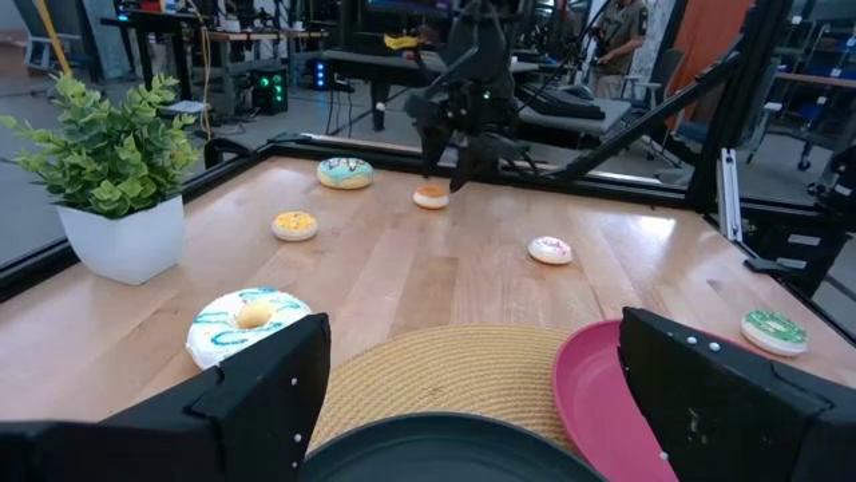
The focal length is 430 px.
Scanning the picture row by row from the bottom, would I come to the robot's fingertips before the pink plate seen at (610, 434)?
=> No.
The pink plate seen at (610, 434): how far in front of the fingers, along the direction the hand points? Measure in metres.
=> Along the tool axis, the pink plate seen at (610, 434) sits beyond the tool tip by 0.123 m.
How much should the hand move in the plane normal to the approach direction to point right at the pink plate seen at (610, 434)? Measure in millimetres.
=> To line the gripper up with the pink plate seen at (610, 434) in its own frame, it should move 105 mm right and 154 mm down.
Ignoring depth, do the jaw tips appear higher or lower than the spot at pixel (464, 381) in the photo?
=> In the photo, the jaw tips appear higher than the spot at pixel (464, 381).
